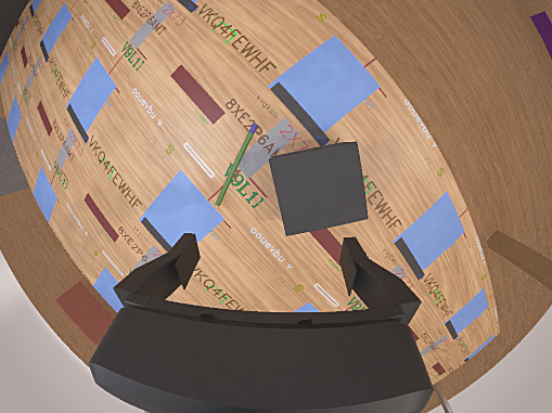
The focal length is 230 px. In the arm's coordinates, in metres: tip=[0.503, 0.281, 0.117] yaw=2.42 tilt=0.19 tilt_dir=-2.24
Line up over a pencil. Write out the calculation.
Pencil: at (235, 165)
Going straight down, the gripper lands at: (278, 197)
Offset right in the picture ≈ -0.060 m
Offset up in the picture ≈ 0.029 m
Picture right, in the arm's axes = (cos(yaw), sin(yaw)) = (cos(2.42), sin(2.42)) = (-0.751, 0.661)
Picture up, in the arm's axes = (-sin(yaw), cos(yaw)) = (-0.661, -0.751)
Move = offset right × picture right + offset up × picture up = -0.060 × (-0.751, 0.661) + 0.029 × (-0.661, -0.751) = (0.026, -0.061) m
Target = tip + move = (0.503, 0.281) + (0.026, -0.061) = (0.529, 0.220) m
Distance to move = √(0.026² + (-0.061)²) = 0.066 m
Lined up before the move (within 0.02 m)? 0.066 ≥ 0.02, so no
